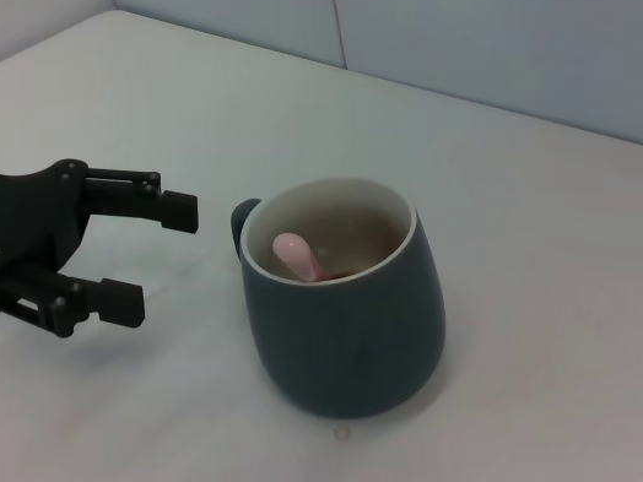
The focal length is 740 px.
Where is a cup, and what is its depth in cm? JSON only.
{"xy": [342, 312], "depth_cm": 30.3}
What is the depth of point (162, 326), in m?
0.428
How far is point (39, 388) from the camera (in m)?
0.411
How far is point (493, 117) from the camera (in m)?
0.526
